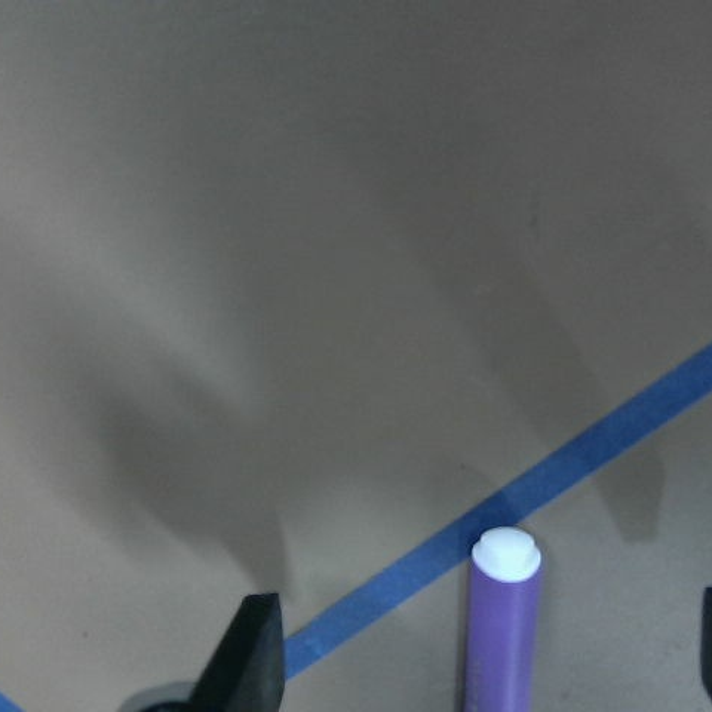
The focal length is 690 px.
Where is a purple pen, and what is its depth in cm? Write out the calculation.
Pixel: (508, 559)
Opposite edges: (469, 618), (536, 621)
Size in the image = sqrt((536 - 469)**2 + (621 - 618)**2) = 67 px
True size ~ 1.5 cm
Depth = focal length * true size / size in the image = 690 * 1.5 / 67 = 15.4 cm
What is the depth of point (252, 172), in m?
0.13
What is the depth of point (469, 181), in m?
0.14
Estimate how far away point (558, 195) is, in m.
0.14
